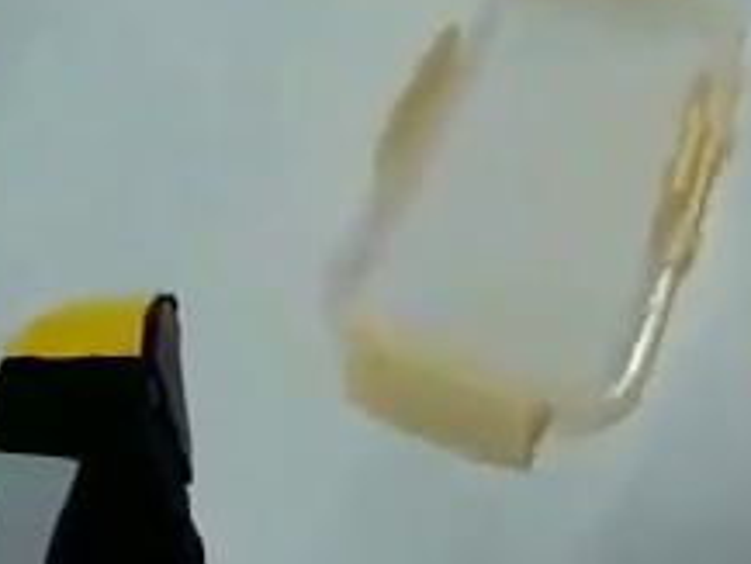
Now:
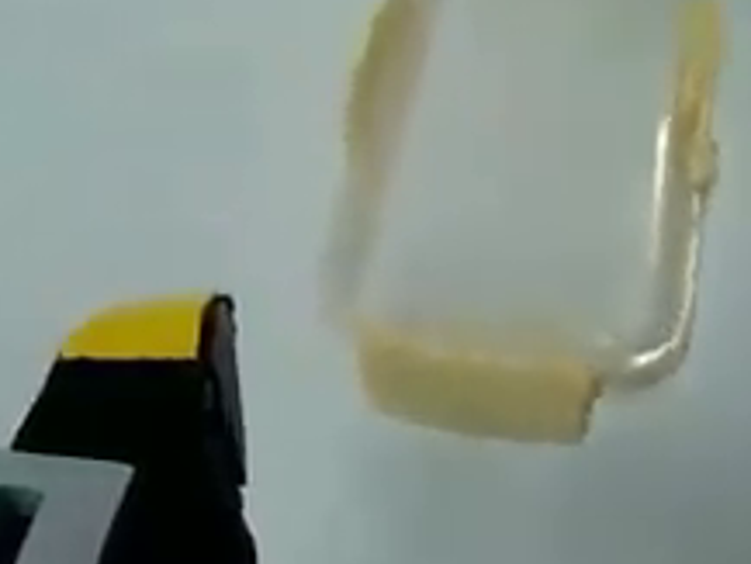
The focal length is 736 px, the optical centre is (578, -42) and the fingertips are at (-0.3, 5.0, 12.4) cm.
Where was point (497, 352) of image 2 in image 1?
[469, 370]
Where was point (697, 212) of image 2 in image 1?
[666, 285]
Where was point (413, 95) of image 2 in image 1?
[442, 136]
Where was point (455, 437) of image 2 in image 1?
[419, 444]
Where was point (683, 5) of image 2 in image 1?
[697, 98]
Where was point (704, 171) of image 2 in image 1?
[683, 250]
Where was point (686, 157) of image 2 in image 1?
[667, 237]
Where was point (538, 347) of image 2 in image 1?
[508, 372]
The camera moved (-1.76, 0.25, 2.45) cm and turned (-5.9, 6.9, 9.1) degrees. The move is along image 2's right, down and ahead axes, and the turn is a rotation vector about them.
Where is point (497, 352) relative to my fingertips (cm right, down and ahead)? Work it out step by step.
Match in image 1: (469, 370)
Lens distortion: large, but it mostly cancels out here
Without the rotation = (469, 370) rotated by (5.9, -6.9, -9.1) degrees = (444, 301)
Parallax in x = 444 - 497 = -53 px
Pixels from centre = 444 - 578 = -134 px
Depth = (focal length * move right - pixels from centre * move ahead) / parallax = (736 * (-1.76) - (-134) * 2.45) / (-53) = (-1295.36 - (-328.3)) / (-53) = -967.06 / (-53) = 18.2 cm
Right of the camera ~ -2.3 cm
Down from the camera ~ 10.9 cm
From the fingertips = (right, down, depth) - fingertips = (-2.3, 10.9, 18.2) - (-0.3, 5.0, 12.4) = (-2.0, 5.9, 5.8) cm
If I closed now, would that point be between the fingertips? no
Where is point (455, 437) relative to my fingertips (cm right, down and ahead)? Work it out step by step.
Match in image 1: (419, 444)
Lens distortion: too large to triangulate
Depth by eye ~ 16.7 cm
Right of the camera ~ -3.4 cm
Down from the camera ~ 13.0 cm
From the fingertips = (right, down, depth) - fingertips = (-3.4, 13.0, 16.7) - (-0.3, 5.0, 12.4) = (-3.1, 8.0, 4.3) cm
If I closed now, would that point be between the fingertips? no
